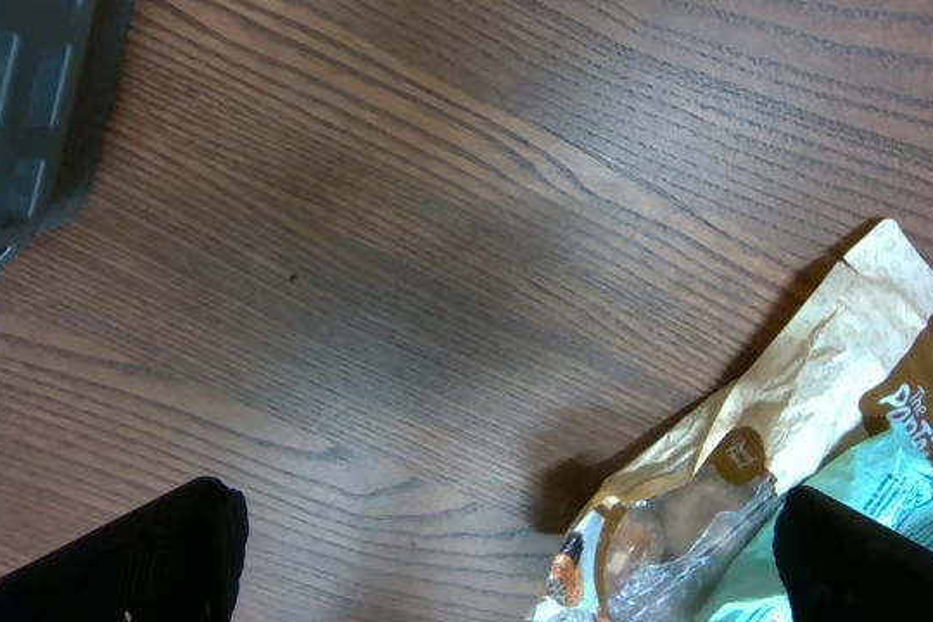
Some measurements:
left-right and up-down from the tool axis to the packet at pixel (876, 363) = right 15 cm / down 4 cm
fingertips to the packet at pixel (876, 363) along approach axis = 12 cm
